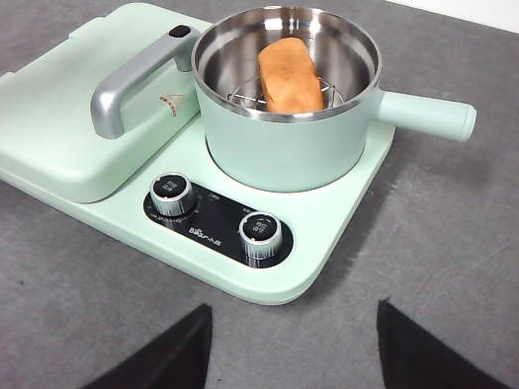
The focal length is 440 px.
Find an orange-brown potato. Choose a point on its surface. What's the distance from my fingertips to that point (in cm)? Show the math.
Where the fingertips would meet: pixel (297, 317), depth ≈ 12.3 cm
Orange-brown potato: pixel (288, 77), depth ≈ 36.0 cm
Ahead = object depth − fingertip depth = 36.0 − 12.3 = 23.7 cm
Right of the fingertips ≈ -0.5 cm
Down from the fingertips ≈ -13.8 cm
Total distance = √(ahead² + right² + down²) = √(23.7² + (-0.5)² + (-13.8)²) = 27.4 cm
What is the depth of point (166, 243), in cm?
35.4
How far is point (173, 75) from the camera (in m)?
0.422
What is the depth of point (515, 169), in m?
0.491
